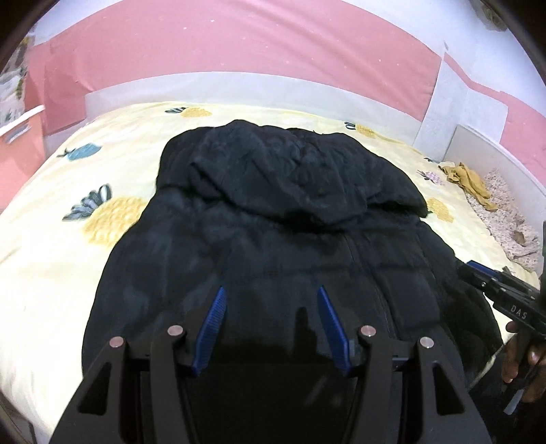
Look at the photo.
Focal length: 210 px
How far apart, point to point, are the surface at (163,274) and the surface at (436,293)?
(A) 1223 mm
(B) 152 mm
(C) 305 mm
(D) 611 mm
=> C
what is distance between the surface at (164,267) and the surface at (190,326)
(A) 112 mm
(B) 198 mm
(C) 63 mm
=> A
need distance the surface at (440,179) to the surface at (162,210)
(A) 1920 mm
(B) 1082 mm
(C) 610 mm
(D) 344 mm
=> B
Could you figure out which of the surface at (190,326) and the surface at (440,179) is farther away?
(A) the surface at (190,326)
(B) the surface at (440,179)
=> B
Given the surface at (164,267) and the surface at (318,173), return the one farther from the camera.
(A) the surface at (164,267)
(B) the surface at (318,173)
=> B
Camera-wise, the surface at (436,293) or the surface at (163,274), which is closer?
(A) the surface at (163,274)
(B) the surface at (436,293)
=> A
